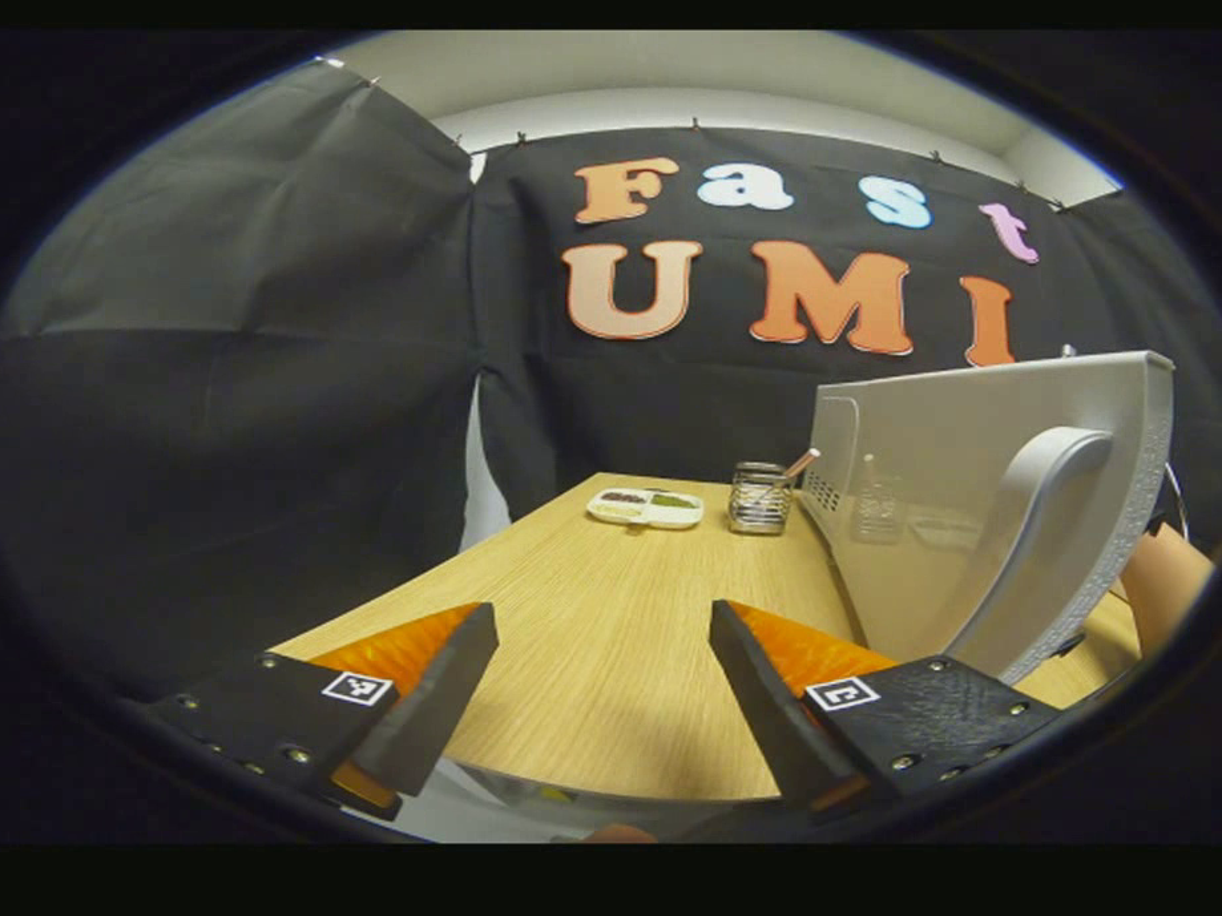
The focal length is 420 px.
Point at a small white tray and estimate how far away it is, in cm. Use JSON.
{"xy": [648, 505], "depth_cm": 60.9}
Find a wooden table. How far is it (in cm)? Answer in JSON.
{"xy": [609, 664], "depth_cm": 26.0}
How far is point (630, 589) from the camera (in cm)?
37.7
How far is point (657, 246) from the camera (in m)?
0.899
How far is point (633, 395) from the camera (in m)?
0.979
